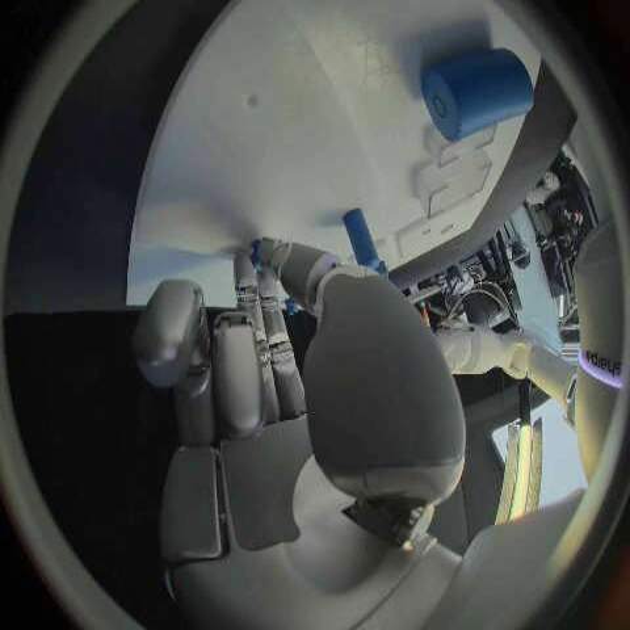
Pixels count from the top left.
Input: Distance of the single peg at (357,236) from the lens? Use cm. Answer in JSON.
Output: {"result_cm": 11.7}
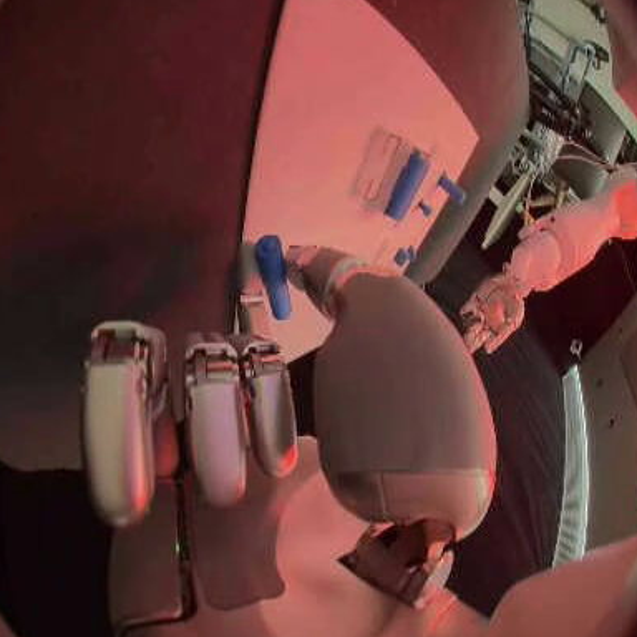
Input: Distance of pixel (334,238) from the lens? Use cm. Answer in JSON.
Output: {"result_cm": 23.0}
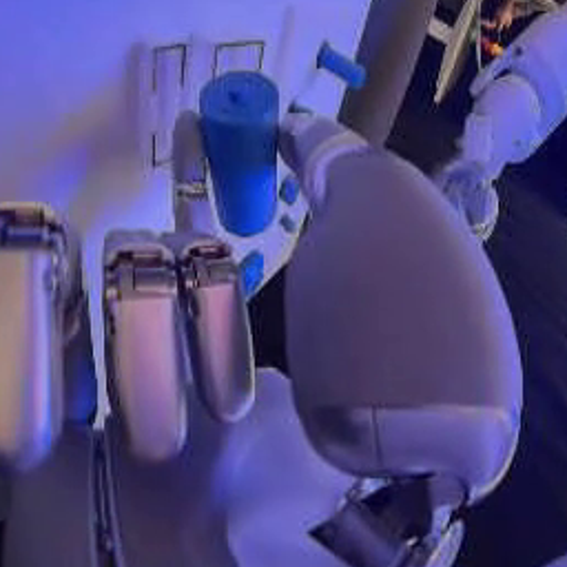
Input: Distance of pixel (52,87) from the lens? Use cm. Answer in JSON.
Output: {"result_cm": 8.7}
